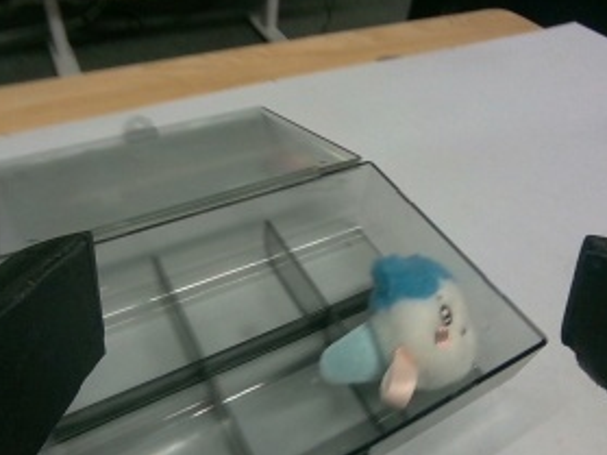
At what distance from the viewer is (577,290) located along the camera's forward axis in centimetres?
8.3

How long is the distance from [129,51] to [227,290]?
1.656 m

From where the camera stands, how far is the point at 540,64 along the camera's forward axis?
47.8 centimetres

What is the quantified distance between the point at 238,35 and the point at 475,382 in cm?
187.5

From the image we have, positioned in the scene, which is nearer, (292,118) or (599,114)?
(292,118)

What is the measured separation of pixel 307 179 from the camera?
0.241m

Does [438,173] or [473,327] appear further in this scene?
[438,173]

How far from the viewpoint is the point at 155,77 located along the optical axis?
0.403 meters

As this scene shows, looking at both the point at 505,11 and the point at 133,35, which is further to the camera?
the point at 133,35

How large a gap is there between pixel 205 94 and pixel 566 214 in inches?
10.63

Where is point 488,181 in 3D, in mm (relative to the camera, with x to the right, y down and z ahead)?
(127, -31, 331)

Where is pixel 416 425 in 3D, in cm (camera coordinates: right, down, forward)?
(4.0, 7.0, 16.6)

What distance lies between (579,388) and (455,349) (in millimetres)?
86

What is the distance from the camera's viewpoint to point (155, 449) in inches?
7.06

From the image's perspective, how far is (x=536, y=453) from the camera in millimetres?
200

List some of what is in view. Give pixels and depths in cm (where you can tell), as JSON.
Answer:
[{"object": "open clear box", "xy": [262, 299]}, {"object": "little blue-and-white plush", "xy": [407, 325], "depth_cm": 18.0}]

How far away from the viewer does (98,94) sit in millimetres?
374

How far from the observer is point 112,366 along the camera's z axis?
20.0cm
